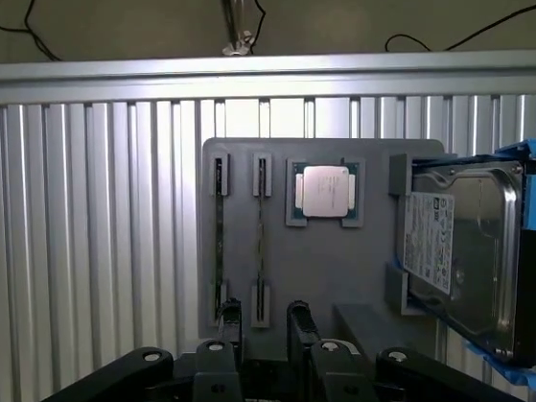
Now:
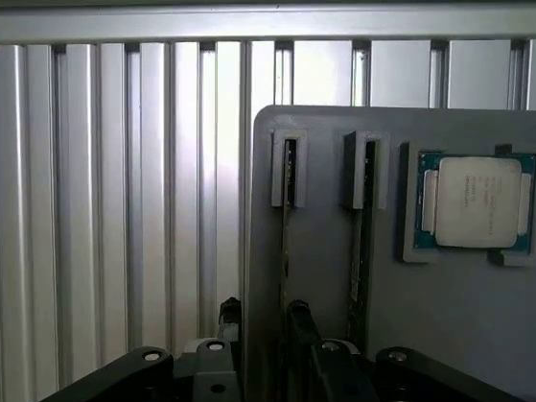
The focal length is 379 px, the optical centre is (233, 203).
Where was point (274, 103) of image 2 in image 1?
[215, 136]
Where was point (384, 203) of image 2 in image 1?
[269, 192]
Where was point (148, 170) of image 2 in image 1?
[141, 177]
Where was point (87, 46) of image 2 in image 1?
[104, 105]
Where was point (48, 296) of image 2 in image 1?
[83, 255]
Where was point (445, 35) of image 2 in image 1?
[310, 94]
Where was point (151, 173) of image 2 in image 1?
[143, 179]
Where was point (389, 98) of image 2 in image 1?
[282, 132]
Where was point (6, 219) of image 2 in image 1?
[56, 208]
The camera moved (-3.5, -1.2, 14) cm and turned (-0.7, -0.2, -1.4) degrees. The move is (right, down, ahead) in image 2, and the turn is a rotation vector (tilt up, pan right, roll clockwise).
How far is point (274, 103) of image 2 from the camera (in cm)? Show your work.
Same point in image 1: (215, 136)
Lens distortion: small
With the camera's turn undone = (215, 136) rotated by (0.7, 0.2, 1.4) degrees = (218, 131)
Disparity in x = 218 − 274 = -56 px
Pixels from centre = 218 − 233 = -15 px
Depth = (focal length × move right − pixels from centre × move ahead) / disparity = (379 × (-3.5) − (-15) × 14) / (-56) = (-1326.5 − (-210)) / (-56) = -1116.5 / (-56) = 19.9 cm
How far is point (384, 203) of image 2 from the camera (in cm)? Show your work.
Same point in image 1: (269, 192)
Lens distortion: small
With the camera's turn undone = (269, 192) rotated by (0.7, 0.2, 1.4) degrees = (271, 188)
Disparity in x = 271 − 384 = -113 px
Pixels from centre = 271 − 233 = 38 px
Depth = (focal length × move right − pixels from centre × move ahead) / disparity = (379 × (-3.5) − 38 × 14) / (-113) = (-1326.5 − 532) / (-113) = -1858.5 / (-113) = 16.4 cm
